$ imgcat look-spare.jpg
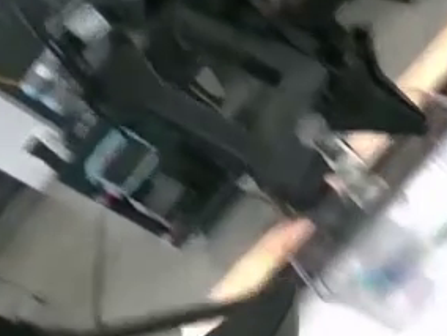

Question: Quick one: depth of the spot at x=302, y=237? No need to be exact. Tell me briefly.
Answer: That's 0.8 meters.

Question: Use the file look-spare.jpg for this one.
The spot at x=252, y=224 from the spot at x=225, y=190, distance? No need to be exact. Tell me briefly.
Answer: About 0.4 meters.

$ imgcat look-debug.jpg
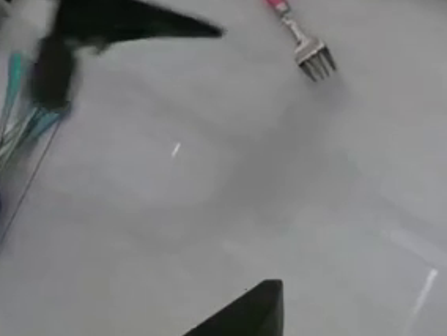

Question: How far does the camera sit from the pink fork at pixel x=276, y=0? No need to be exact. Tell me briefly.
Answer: I'd estimate 0.4 meters.

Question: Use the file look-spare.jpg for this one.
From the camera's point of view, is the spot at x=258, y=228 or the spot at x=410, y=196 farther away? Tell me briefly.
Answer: I'd go with the spot at x=258, y=228.

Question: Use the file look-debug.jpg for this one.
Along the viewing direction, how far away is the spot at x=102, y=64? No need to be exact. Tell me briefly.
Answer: The spot at x=102, y=64 sits about 0.5 meters away.

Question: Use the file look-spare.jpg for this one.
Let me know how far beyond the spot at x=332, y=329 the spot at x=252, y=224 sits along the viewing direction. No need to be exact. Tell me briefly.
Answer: I'd say 2.0 meters.

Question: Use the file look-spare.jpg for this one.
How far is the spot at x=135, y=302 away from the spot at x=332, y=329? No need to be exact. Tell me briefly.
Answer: That's roughly 2.7 meters.

